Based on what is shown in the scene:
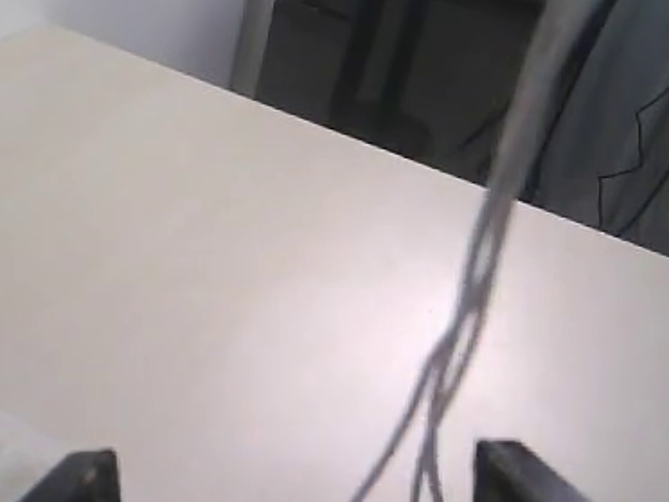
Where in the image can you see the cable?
(468,312)

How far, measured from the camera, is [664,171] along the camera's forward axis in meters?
1.49

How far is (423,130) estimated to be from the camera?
261.4 cm

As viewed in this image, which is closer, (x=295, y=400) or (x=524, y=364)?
(x=295, y=400)

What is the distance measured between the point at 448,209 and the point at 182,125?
22.7cm

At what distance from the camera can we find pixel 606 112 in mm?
1842

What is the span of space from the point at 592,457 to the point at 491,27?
10.166ft

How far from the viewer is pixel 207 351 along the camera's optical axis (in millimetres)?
496

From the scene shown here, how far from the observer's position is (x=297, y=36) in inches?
121.35

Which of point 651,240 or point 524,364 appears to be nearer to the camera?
point 524,364

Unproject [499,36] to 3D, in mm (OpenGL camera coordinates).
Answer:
(611, 798, -3380)

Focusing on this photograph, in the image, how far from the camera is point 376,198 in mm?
702

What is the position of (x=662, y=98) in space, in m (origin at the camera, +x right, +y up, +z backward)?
(0.547, 0.255, -1.534)

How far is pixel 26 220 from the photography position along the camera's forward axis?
1.820ft

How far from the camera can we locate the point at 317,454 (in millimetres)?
453

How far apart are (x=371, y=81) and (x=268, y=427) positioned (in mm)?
2286

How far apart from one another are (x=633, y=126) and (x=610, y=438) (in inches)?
47.25

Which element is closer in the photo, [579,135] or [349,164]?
[349,164]
